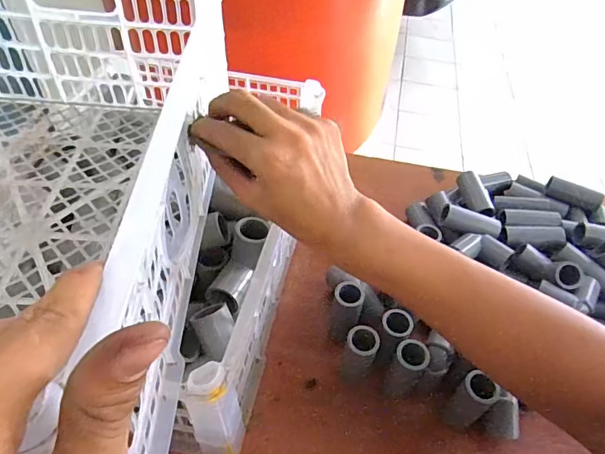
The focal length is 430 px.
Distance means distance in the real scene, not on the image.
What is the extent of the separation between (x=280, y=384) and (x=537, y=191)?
17.23 inches

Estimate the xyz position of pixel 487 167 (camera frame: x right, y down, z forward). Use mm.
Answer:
(819, -262, 1885)

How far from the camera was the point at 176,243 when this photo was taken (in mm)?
308

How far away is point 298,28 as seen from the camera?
949 mm

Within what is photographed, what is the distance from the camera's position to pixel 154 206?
20.6 cm

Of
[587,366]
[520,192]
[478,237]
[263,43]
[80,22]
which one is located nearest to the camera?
[587,366]

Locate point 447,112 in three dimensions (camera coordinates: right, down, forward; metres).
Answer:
(0.695, -0.547, 2.055)

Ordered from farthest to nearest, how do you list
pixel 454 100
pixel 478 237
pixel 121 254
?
pixel 454 100 > pixel 478 237 > pixel 121 254

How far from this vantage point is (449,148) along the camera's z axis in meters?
1.865

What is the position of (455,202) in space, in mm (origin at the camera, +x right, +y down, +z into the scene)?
(209, -34, 582)

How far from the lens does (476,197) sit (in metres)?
0.552

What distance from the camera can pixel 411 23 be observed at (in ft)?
8.509

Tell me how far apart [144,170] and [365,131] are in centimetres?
107.7

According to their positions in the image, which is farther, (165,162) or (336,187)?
(336,187)

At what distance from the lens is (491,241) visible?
1.615 ft

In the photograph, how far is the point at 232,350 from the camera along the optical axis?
0.304m

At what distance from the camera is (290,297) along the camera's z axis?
0.498 m

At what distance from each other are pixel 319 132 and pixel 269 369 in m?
0.253

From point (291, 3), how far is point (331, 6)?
0.093 meters

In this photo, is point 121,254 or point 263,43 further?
point 263,43

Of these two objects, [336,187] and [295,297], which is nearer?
[336,187]

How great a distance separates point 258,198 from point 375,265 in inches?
3.94

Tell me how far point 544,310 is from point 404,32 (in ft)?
8.544
